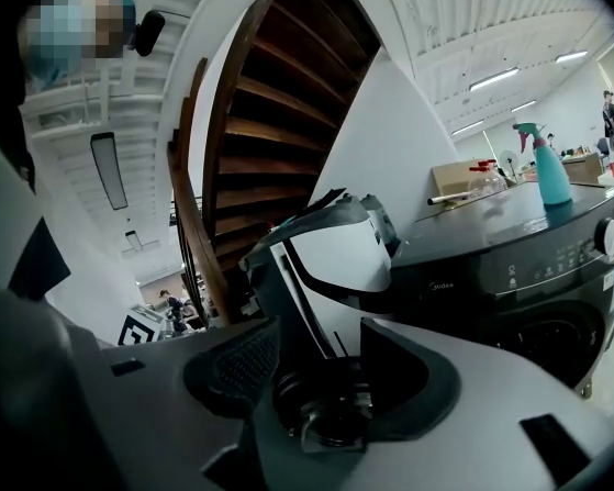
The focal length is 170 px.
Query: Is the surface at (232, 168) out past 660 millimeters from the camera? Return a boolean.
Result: true
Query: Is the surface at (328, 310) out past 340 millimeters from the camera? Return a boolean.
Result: true
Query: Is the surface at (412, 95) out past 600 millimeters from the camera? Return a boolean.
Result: true
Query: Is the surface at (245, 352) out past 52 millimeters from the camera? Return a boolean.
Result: true
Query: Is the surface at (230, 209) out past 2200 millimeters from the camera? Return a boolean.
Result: false
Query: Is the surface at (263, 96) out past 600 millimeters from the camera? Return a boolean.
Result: true
